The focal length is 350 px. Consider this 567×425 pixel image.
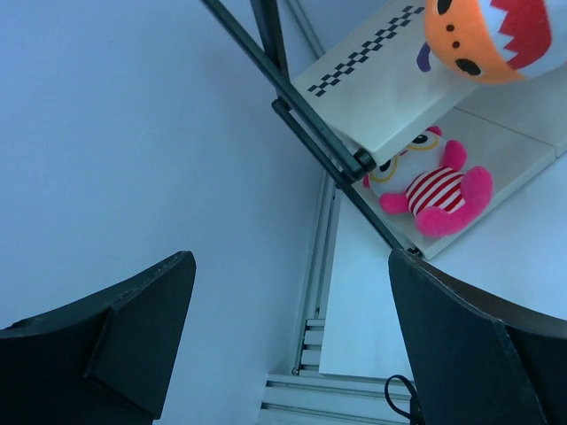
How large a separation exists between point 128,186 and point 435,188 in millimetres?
375

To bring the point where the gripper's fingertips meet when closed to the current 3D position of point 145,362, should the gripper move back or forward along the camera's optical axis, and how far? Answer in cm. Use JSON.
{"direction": "back", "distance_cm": 4.9}

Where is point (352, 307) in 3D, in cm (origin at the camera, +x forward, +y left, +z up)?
(51.6, -9.6, -14.2)

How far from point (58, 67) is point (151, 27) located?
0.146m

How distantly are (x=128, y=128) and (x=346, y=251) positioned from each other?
0.374 meters

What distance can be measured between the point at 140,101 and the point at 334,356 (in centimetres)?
42.2

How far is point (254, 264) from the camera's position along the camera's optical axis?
0.543 m

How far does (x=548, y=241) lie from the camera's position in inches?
16.86

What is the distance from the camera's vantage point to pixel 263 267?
0.558m

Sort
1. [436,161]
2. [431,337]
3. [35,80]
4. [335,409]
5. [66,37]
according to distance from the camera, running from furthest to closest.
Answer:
[436,161]
[335,409]
[66,37]
[35,80]
[431,337]

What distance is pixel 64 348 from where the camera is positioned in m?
0.065

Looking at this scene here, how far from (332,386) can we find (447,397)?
1.354ft

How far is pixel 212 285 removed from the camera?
1.523 feet

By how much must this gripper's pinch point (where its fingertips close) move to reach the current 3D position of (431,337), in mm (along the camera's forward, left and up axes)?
(-47, -42, -18)

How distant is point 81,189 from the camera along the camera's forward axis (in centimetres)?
34.4

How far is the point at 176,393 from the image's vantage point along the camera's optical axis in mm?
391

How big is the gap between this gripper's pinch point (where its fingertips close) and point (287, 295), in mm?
462

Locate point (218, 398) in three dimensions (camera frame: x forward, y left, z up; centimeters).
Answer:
(44.0, 8.9, -23.9)

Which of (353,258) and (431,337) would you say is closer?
(431,337)

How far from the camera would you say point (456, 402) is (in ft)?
0.285

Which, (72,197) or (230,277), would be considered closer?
(72,197)

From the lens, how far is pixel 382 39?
46.7 cm

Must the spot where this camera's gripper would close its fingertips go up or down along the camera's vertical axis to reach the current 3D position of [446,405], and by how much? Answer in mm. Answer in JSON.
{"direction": "down", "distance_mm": 33}

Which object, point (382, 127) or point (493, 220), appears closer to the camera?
point (382, 127)

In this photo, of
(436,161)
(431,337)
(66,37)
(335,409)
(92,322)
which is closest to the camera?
(92,322)

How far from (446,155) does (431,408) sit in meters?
0.427

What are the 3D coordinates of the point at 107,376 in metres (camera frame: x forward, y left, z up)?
(0.080, 0.042, -0.038)
